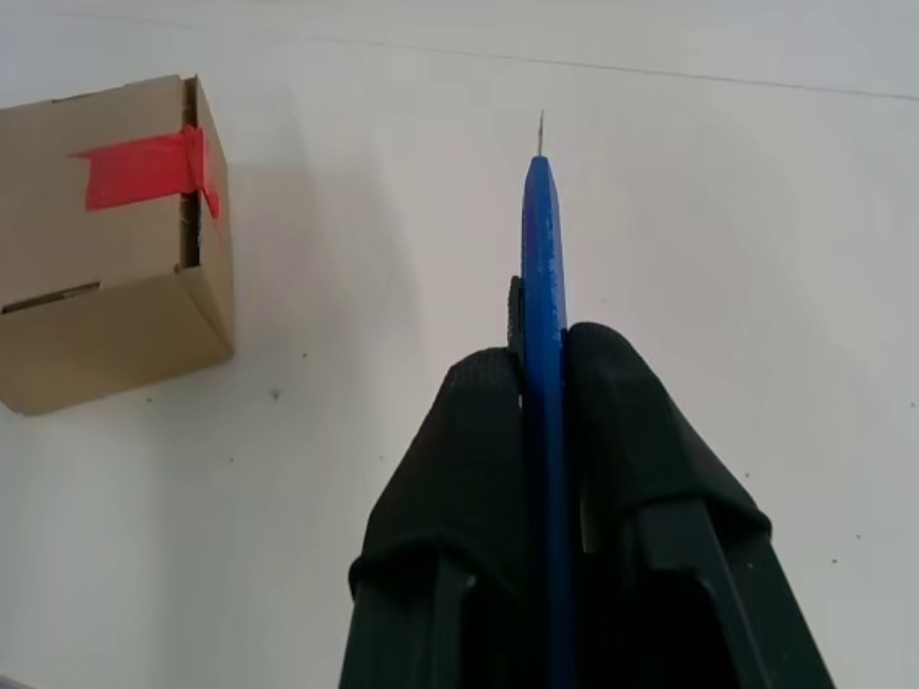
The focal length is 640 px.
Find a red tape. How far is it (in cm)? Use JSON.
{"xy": [156, 167], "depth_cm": 27.5}
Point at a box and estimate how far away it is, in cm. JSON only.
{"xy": [117, 286], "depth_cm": 23.7}
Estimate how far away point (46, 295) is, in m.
0.235
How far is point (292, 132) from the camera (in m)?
0.386
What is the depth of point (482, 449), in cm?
6.6
